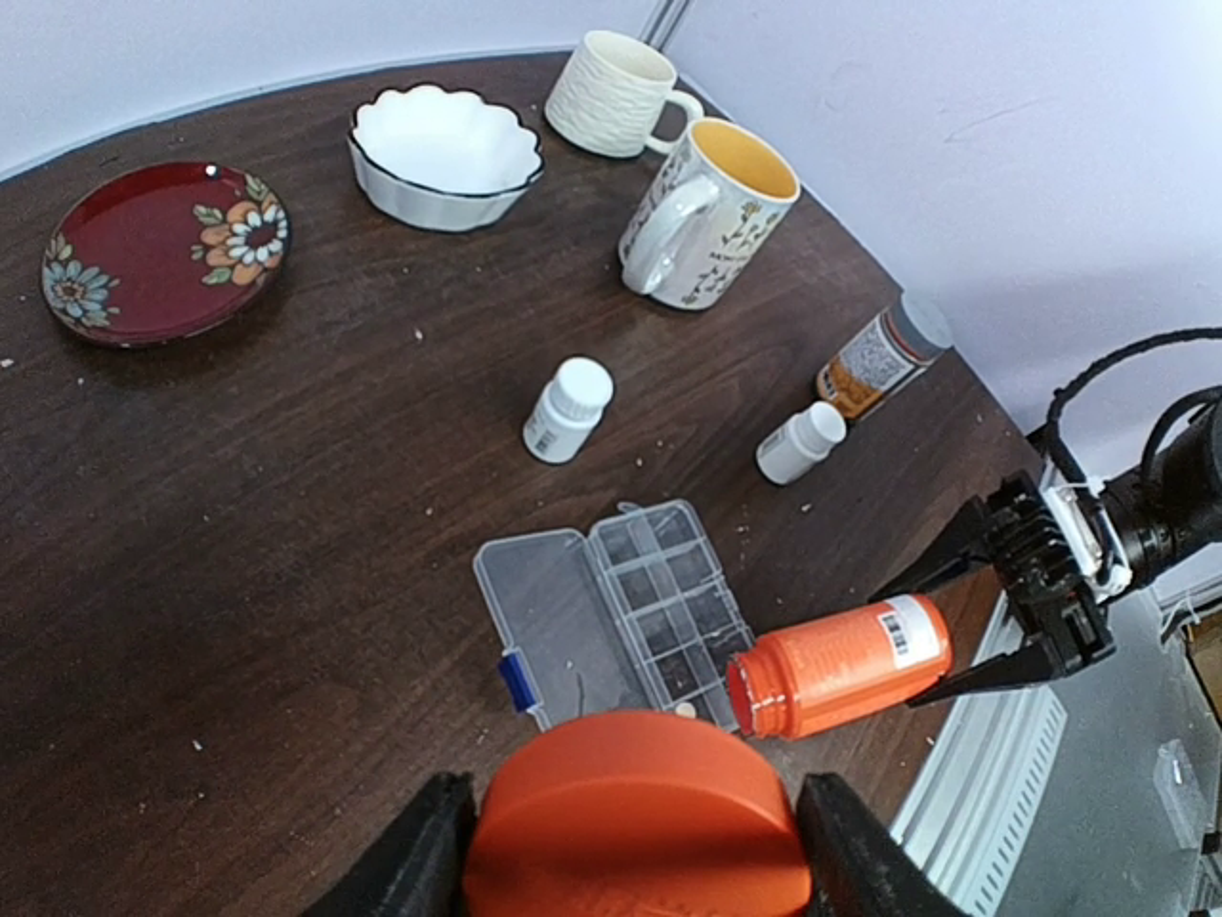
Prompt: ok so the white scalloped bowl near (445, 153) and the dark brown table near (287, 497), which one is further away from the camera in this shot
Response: The white scalloped bowl.

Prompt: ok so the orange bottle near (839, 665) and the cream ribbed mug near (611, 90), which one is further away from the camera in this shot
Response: The cream ribbed mug.

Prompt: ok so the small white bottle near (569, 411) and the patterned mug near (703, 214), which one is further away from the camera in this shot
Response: The patterned mug.

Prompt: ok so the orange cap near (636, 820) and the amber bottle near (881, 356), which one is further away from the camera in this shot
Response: The amber bottle.

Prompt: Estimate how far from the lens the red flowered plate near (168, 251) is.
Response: The camera is 30.3 cm from the red flowered plate near (168, 251).

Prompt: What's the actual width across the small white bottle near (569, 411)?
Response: It measures about 3.3 cm.

